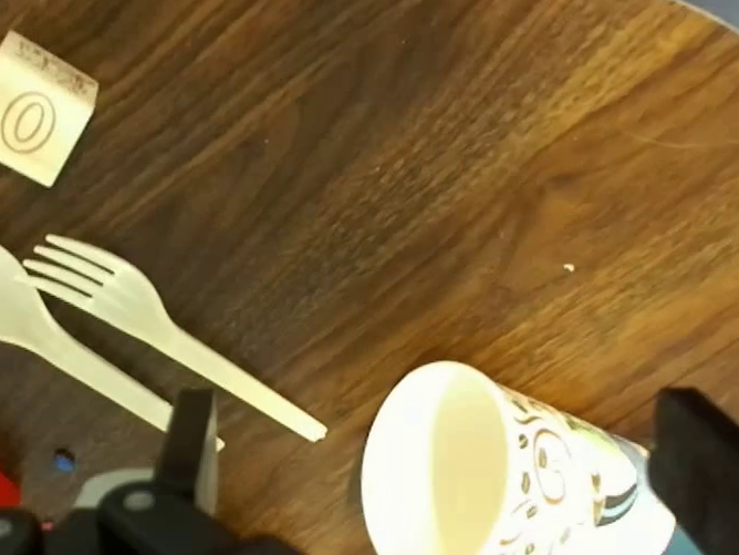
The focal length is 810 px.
- Let me know the depth of the small wooden block located at <28, 121>.
A. 235 mm
B. 460 mm
- A. 235 mm
- What's the distance from my viewpoint to the spot at <635, 244>?
A. 95 mm
B. 368 mm
C. 187 mm
- B. 368 mm
- Quick one: depth of the spot at <522, 372>?
A. 387 mm
B. 208 mm
C. 112 mm
D. 60 mm
- A. 387 mm
- The spot at <491, 64> or the spot at <703, 342>, which one's closer?
A. the spot at <703, 342>
B. the spot at <491, 64>
- B. the spot at <491, 64>
- Find the depth of the spot at <71, 271>.
A. 615 mm
B. 290 mm
C. 137 mm
- B. 290 mm
